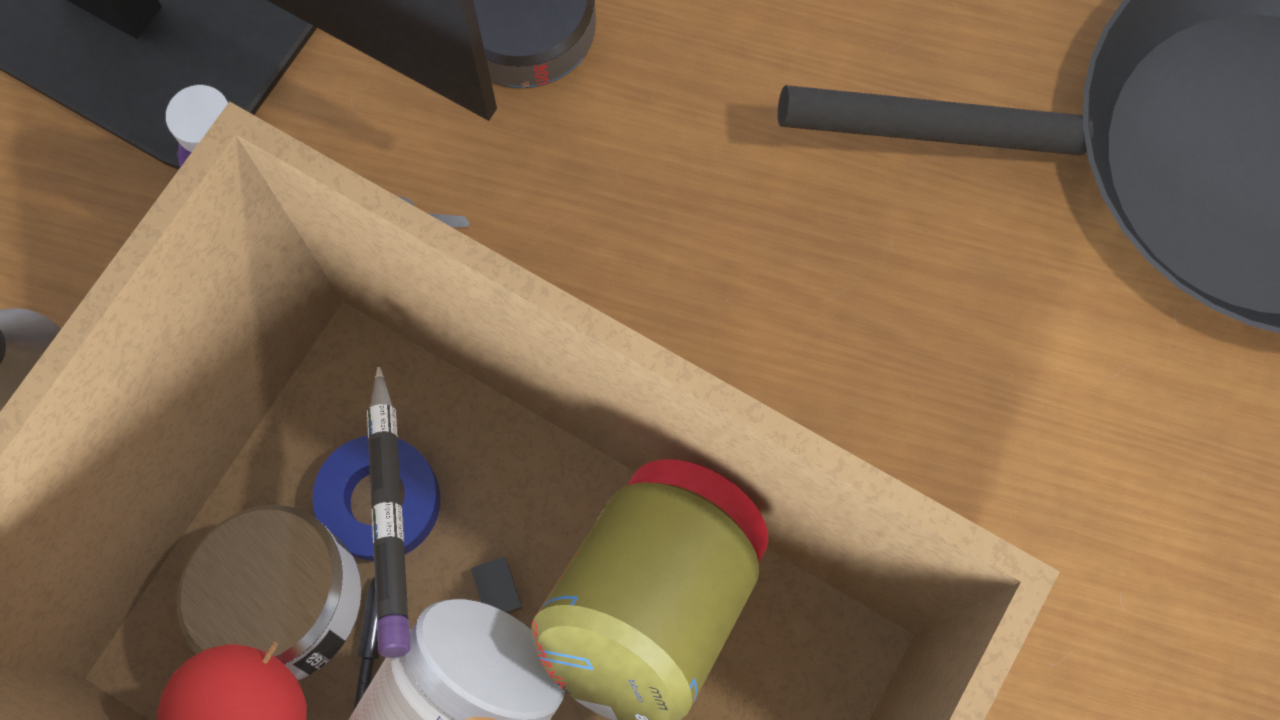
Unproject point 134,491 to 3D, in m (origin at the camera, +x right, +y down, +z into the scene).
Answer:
(-0.239, 0.062, 0.672)

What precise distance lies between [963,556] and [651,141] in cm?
36.1

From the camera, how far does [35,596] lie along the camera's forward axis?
25.00 inches

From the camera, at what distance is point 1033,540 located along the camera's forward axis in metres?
0.757

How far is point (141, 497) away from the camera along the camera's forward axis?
683 millimetres

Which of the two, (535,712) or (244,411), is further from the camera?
(244,411)

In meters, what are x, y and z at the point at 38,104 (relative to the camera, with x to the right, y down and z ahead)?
(-0.350, -0.149, 0.828)

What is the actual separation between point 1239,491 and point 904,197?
9.50 inches

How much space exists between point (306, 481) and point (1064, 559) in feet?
1.333

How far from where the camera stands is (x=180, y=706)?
2.029ft

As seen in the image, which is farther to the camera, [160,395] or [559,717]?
[559,717]

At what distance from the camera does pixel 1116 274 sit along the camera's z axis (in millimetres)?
798

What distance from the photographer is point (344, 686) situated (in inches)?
28.89

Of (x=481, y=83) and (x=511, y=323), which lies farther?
(x=481, y=83)

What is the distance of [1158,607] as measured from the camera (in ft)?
2.451

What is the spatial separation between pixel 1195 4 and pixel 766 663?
455 millimetres

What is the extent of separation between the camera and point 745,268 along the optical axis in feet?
2.623
